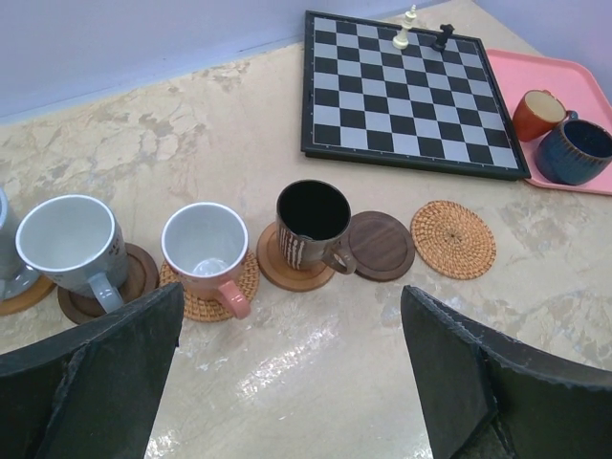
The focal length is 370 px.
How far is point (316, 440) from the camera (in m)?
0.324
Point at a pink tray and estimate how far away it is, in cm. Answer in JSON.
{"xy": [519, 72], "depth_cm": 65.7}
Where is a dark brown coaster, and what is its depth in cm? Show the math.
Position in the image: (381, 244)
Opposite edges: (363, 212), (395, 279)
Size in the image = sqrt((395 - 363)^2 + (279 - 212)^2) = 74 px
True size ≈ 8.8 cm
Depth = focal length * true size / size in the image = 370 * 8.8 / 74 = 44.0 cm
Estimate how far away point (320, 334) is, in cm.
37.1
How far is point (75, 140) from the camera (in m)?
0.443
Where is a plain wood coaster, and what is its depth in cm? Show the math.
Position in the image: (277, 272)
Opposite edges: (258, 241), (317, 288)
Size in the image = sqrt((317 - 258)^2 + (288 - 241)^2) = 75 px
True size ≈ 8.2 cm
Depth = focal length * true size / size in the image = 370 * 8.2 / 75 = 40.5 cm
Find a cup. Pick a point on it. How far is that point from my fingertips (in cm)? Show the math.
Where the fingertips would meet: pixel (291, 294), depth ≈ 14.8 cm
Cup: pixel (69, 236), depth ≈ 31.7 cm
Ahead = object depth - fingertip depth = 31.7 - 14.8 = 16.9 cm
Right of the fingertips ≈ -20.0 cm
Down from the fingertips ≈ -2.1 cm
Total distance = sqrt(ahead^2 + right^2 + down^2) = sqrt(16.9^2 + (-20.0)^2 + (-2.1)^2) = 26.3 cm
